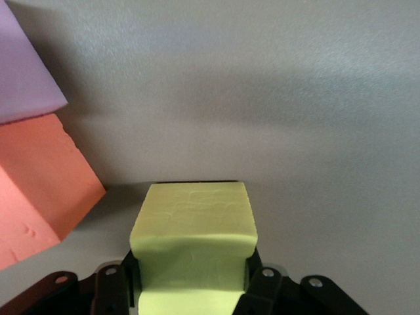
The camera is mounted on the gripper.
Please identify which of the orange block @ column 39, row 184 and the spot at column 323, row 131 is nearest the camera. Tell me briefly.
the orange block @ column 39, row 184
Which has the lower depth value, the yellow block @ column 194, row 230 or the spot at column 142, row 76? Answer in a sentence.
The closer one is the yellow block @ column 194, row 230.
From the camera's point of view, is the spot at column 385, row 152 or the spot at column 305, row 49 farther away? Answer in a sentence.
The spot at column 385, row 152 is further.
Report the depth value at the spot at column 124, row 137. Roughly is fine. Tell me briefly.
Roughly 169 mm from the viewpoint.
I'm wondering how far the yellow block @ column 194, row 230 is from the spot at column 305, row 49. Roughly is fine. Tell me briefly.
About 125 mm, straight-line.
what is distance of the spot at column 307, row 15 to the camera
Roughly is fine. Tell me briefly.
Depth: 148 mm.
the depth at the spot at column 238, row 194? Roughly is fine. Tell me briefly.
160 mm from the camera.
